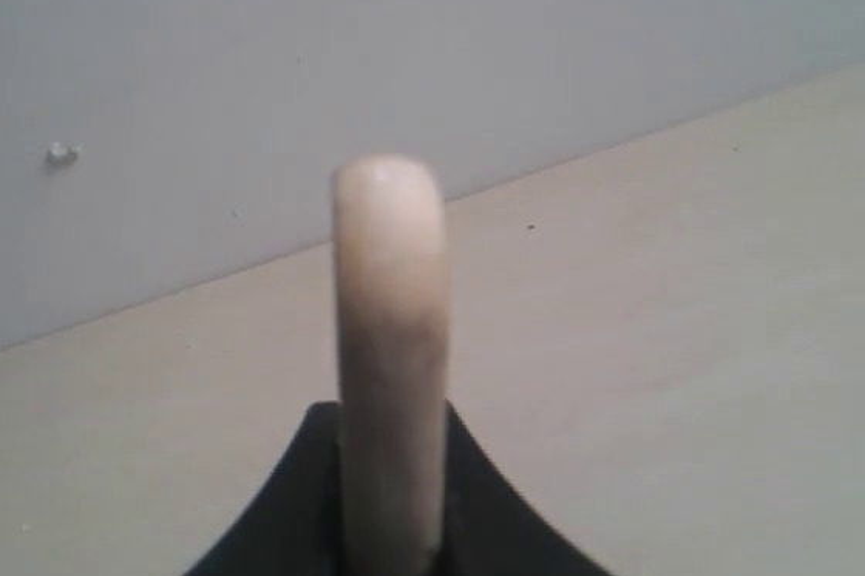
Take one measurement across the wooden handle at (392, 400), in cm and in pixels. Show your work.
Real size ≈ 1.0 cm
Opposite edges: (343, 402), (444, 399)
Size in pixels = √((444 - 343)² + (402 - 399)²) = 101 px
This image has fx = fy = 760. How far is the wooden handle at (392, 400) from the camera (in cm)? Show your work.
Depth = focal length × real size / size in pixels = 760 × 1.0 / 101 = 7.5 cm
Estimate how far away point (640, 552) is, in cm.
25.7
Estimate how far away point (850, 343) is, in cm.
28.9
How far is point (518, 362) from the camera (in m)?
0.355
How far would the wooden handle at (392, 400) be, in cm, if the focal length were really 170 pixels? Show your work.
Depth = focal length × real size / size in pixels = 170 × 1.0 / 101 = 1.7 cm
